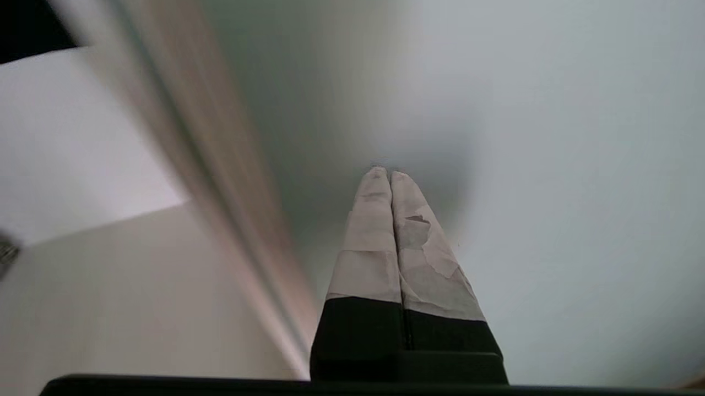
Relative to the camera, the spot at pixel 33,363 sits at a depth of 55.3cm.
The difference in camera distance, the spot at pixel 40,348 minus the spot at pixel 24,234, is -14.9cm.
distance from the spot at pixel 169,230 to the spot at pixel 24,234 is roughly 28.5cm
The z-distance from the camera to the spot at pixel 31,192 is 66.7cm.
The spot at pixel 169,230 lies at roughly 75.8cm from the camera.
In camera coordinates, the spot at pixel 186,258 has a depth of 69.4cm.
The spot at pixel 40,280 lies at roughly 68.1cm from the camera.
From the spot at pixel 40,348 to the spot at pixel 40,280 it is 17.2cm.
